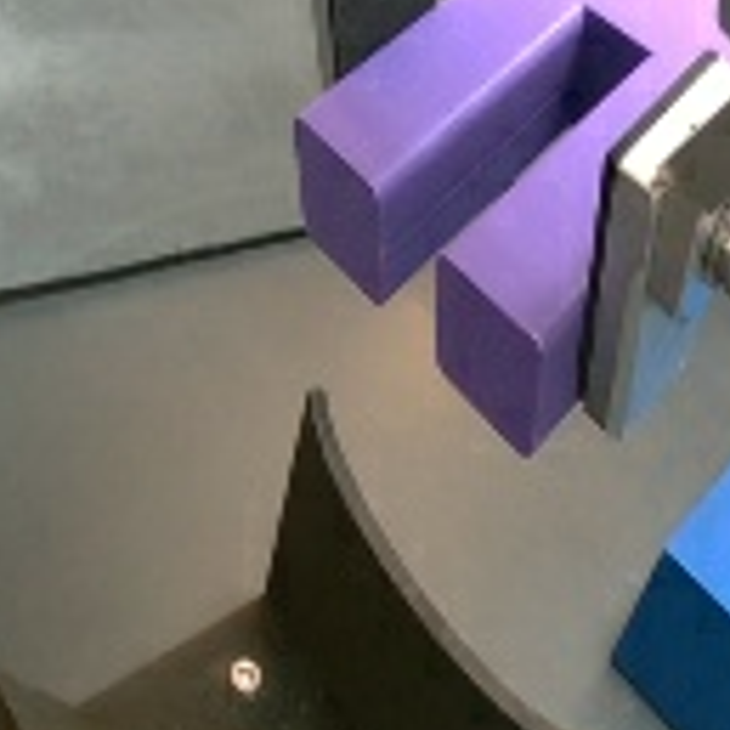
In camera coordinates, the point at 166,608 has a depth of 306 mm.
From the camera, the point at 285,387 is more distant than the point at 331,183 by 249 mm.
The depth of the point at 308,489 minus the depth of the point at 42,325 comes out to -96 mm.
